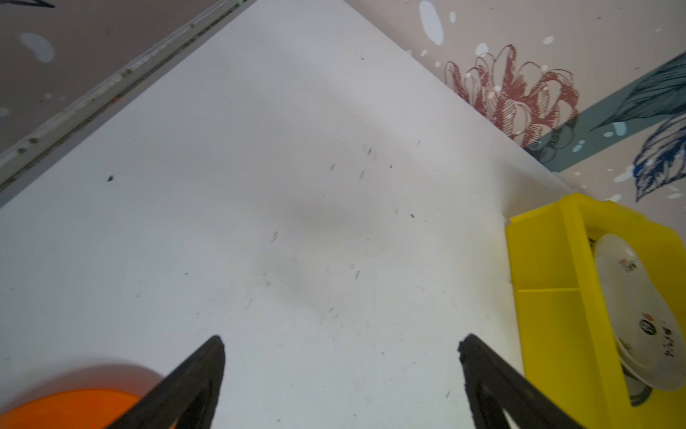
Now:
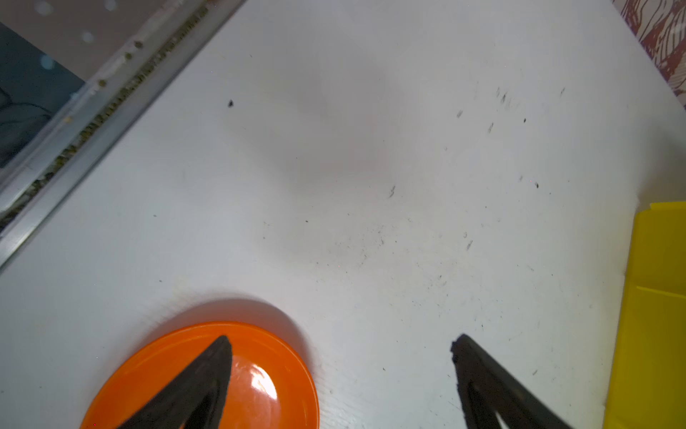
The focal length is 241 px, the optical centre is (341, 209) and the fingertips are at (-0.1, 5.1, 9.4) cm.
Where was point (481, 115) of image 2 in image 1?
[353, 166]
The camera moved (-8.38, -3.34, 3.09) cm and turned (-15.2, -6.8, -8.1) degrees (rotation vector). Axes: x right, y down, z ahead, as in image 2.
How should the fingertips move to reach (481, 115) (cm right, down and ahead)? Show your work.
Match in image 1: (353, 166)
Lens distortion: small
Without the rotation = (353, 166) rotated by (15.2, 6.8, 8.1) degrees = (396, 98)
Parallax in x = 396 - 481 = -85 px
Pixels from centre = 396 - 341 = 55 px
Depth = (focal length * move right - pixels from centre * move ahead) / parallax = (241 * (-8.38) - 55 * 3.09) / (-85) = (-2019.58 - 169.95) / (-85) = -2189.53 / (-85) = 25.8 cm
Right of the camera: about 15.0 cm
Down from the camera: about -9.4 cm
From the fingertips = (right, down, depth) - fingertips = (15.0, -9.4, 25.8) - (-0.1, 5.1, 9.4) = (15.1, -14.5, 16.4) cm
Would closing now pinch that exact spot? no
